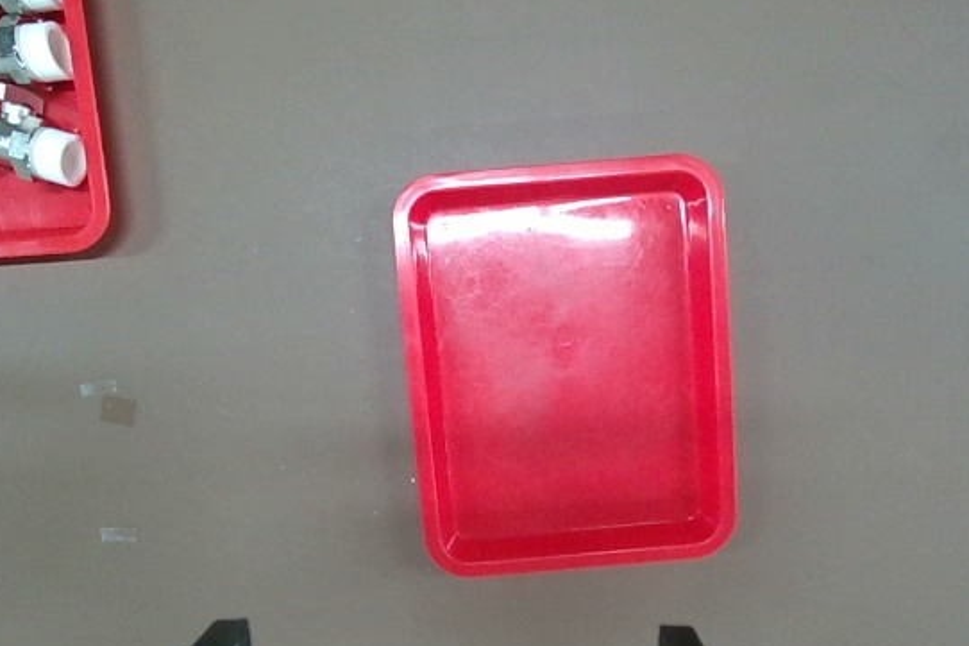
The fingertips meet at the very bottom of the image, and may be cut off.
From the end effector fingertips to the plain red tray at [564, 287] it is 44.5 centimetres.
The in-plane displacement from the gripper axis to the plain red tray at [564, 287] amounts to 6.3 centimetres to the right and 9.5 centimetres up.
